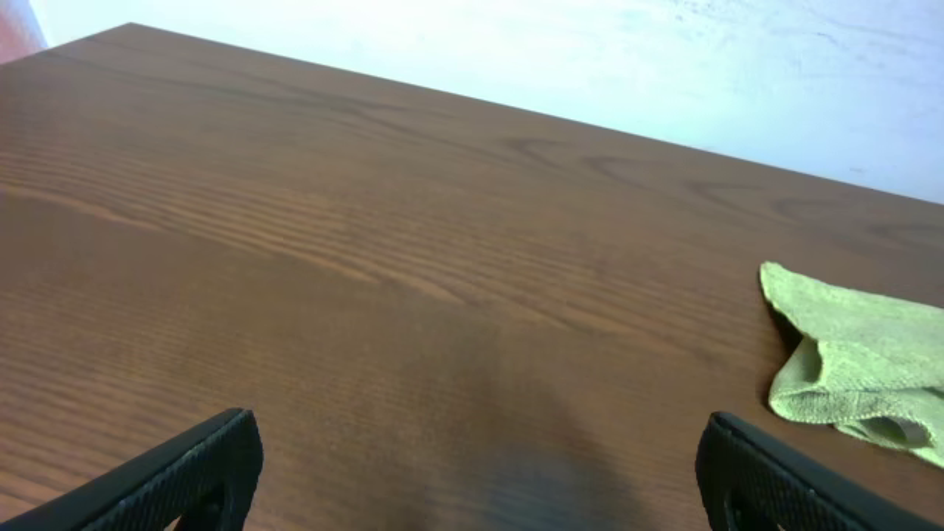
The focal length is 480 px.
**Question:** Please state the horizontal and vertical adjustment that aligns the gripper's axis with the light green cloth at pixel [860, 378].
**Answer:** 25.8 cm to the right, 13.4 cm down

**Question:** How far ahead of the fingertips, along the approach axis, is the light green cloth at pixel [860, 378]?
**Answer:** 18.1 cm

